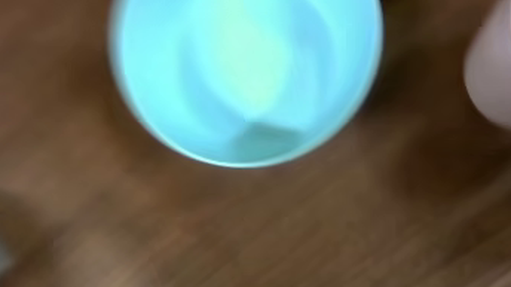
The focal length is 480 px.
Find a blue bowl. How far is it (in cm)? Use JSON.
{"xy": [248, 15], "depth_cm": 26.0}
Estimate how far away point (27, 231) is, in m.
0.28
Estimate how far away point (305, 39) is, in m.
0.26
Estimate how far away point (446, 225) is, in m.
0.25
